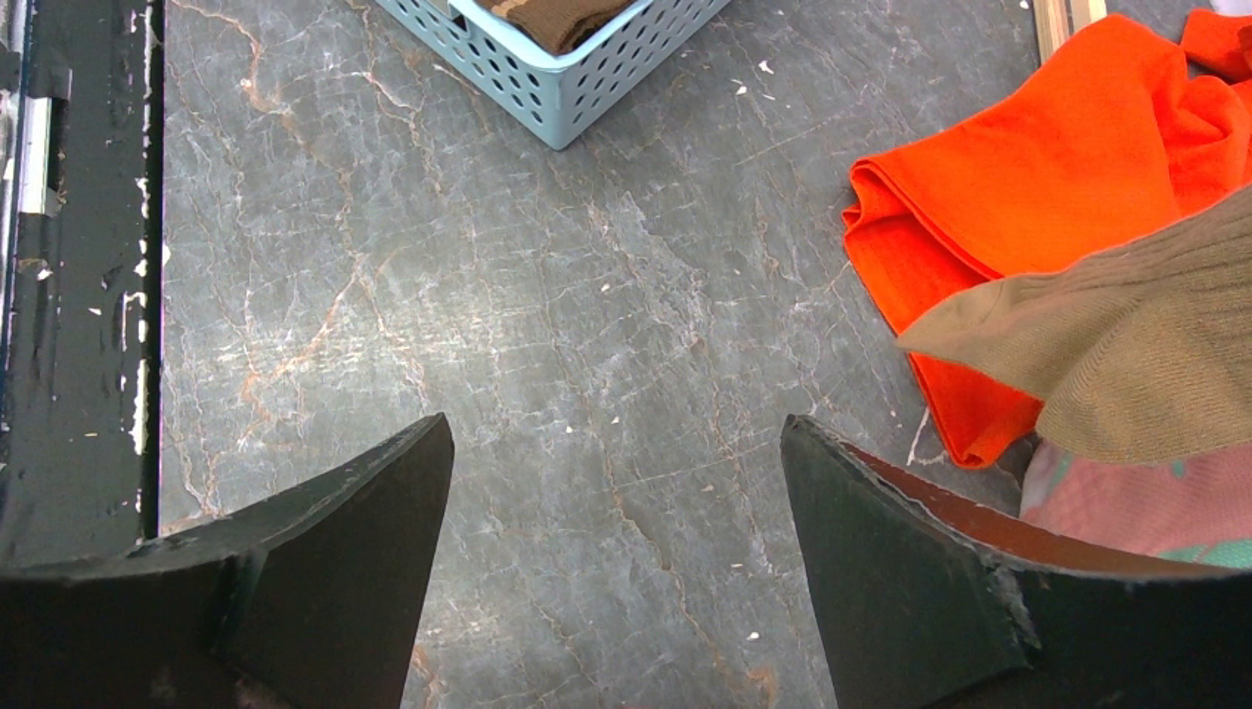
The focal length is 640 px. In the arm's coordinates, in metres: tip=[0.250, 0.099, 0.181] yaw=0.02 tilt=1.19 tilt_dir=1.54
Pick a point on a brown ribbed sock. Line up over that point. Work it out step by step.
Brown ribbed sock: pixel (1115, 336)
Spot straight below the gripper: (572, 492)
Gap right in the image ≈ 0.145 m
Gap up in the image ≈ 0.030 m
Image right, in the arm's axes = (cos(yaw), sin(yaw)) = (cos(0.02), sin(0.02)) = (1.000, 0.020)
Image up, in the arm's axes = (-sin(yaw), cos(yaw)) = (-0.020, 1.000)
Move = gap right × image right + gap up × image up = 0.145 × (1.000, 0.020) + 0.030 × (-0.020, 1.000) = (0.144, 0.033) m
Goal = tip + move = (0.250, 0.099) + (0.144, 0.033) = (0.394, 0.132) m
Distance to move = √(0.144² + 0.033²) = 0.148 m
Lined up already (within 0.02 m)? 0.148 ≥ 0.02, so no
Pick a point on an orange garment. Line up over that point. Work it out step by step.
Orange garment: pixel (1106, 151)
Spot straight below the gripper: (572, 492)
Gap right in the image ≈ 0.285 m
Gap up in the image ≈ 0.180 m
Image right, in the arm's axes = (cos(yaw), sin(yaw)) = (cos(0.02), sin(0.02)) = (1.000, 0.020)
Image up, in the arm's axes = (-sin(yaw), cos(yaw)) = (-0.020, 1.000)
Move = gap right × image right + gap up × image up = 0.285 × (1.000, 0.020) + 0.180 × (-0.020, 1.000) = (0.281, 0.186) m
Goal = tip + move = (0.250, 0.099) + (0.281, 0.186) = (0.531, 0.285) m
Distance to move = √(0.281² + 0.186²) = 0.337 m
Lined up already (within 0.02 m)? 0.337 ≥ 0.02, so no
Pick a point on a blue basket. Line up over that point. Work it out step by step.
Blue basket: pixel (558, 92)
Spot straight below the gripper: (572, 492)
Gap right in the image ≈ -0.014 m
Gap up in the image ≈ 0.179 m
Image right, in the arm's axes = (cos(yaw), sin(yaw)) = (cos(0.02), sin(0.02)) = (1.000, 0.020)
Image up, in the arm's axes = (-sin(yaw), cos(yaw)) = (-0.020, 1.000)
Move = gap right × image right + gap up × image up = -0.014 × (1.000, 0.020) + 0.179 × (-0.020, 1.000) = (-0.018, 0.179) m
Goal = tip + move = (0.250, 0.099) + (-0.018, 0.179) = (0.232, 0.278) m
Distance to move = √((-0.018)² + 0.179²) = 0.180 m
Lined up already (within 0.02 m)? 0.180 ≥ 0.02, so no
